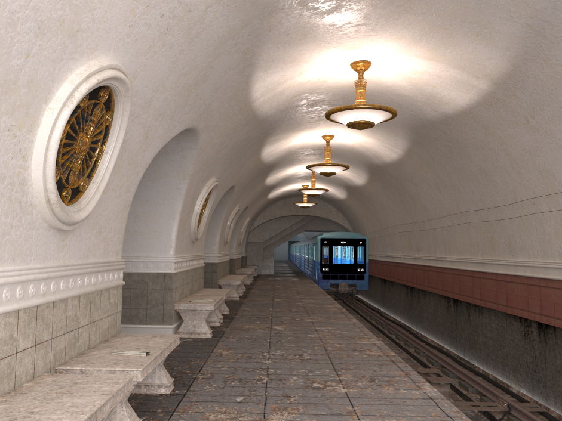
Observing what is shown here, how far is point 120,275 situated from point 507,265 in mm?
6860

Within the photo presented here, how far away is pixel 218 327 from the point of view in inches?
356

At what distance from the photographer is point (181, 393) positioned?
4908 mm

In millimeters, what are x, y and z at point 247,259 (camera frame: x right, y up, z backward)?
(-1778, -2615, -28104)

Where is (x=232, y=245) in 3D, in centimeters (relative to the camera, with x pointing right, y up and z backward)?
(-185, -134, -1998)

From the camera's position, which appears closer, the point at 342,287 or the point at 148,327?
the point at 148,327

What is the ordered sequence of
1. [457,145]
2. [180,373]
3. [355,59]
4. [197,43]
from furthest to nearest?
[457,145], [355,59], [180,373], [197,43]

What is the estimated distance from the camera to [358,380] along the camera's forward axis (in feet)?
18.2

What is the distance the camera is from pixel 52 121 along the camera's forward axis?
3.12 metres

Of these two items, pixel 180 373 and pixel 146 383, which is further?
pixel 180 373

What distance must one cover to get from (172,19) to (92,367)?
2634mm

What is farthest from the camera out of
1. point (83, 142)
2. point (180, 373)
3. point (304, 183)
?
point (304, 183)

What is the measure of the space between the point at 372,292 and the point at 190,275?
1450cm

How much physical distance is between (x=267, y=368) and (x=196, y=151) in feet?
10.3

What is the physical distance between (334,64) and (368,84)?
3.89 ft

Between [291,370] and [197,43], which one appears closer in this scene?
[197,43]

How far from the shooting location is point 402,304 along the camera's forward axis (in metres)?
17.4

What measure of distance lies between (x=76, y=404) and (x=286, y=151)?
35.7ft

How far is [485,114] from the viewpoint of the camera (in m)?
7.78

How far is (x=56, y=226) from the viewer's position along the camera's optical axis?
140 inches

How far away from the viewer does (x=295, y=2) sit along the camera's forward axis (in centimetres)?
523

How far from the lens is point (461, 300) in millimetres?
11864

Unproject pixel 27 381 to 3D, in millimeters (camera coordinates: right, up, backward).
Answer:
(-1582, -1073, -3288)
